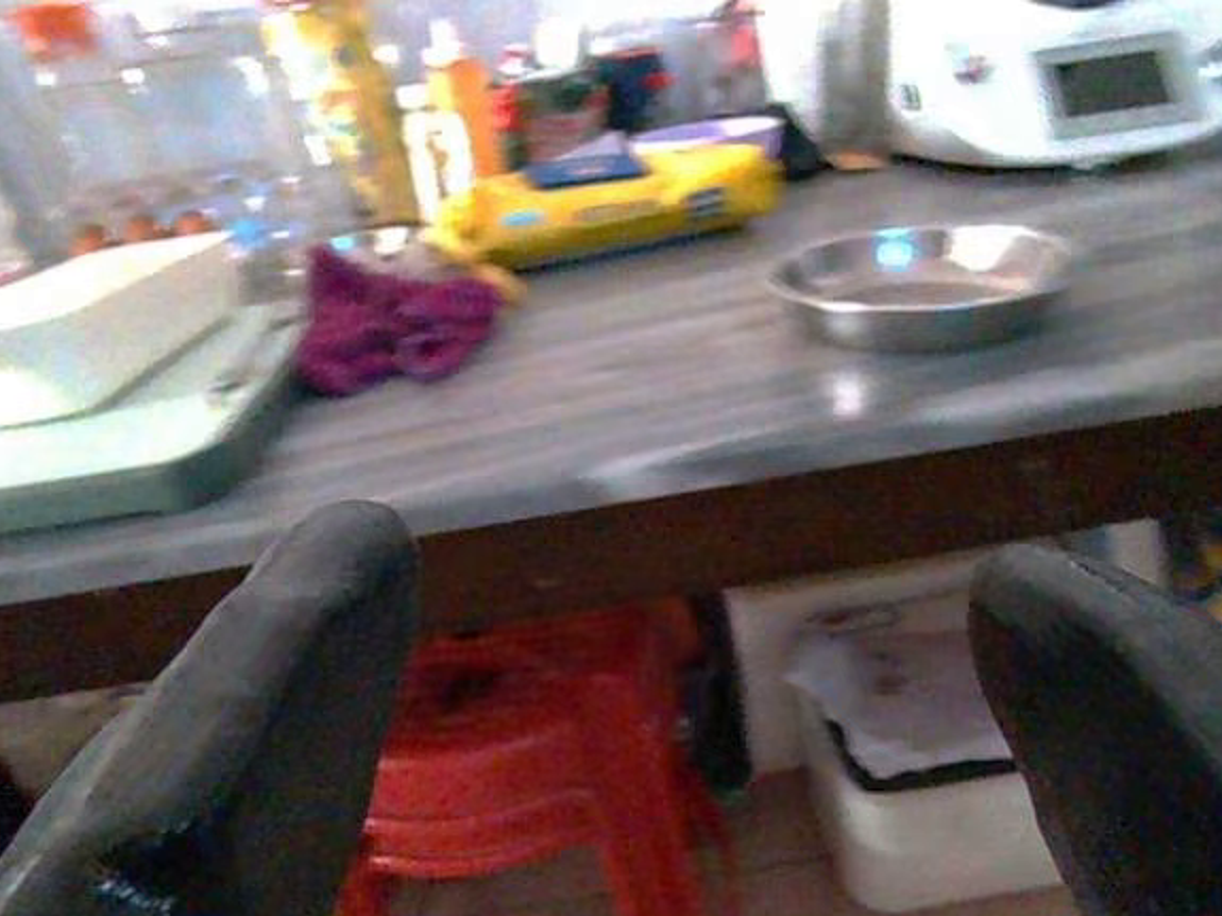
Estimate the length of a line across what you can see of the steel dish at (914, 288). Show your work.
Real size ≈ 12.9 cm
Edge pixels: (776, 292), (1065, 285)
Size in pixels = √((1065 - 776)² + (292 - 285)²) = 289 px
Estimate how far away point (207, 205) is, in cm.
81.3
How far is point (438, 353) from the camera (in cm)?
47.3
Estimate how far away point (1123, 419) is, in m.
0.348
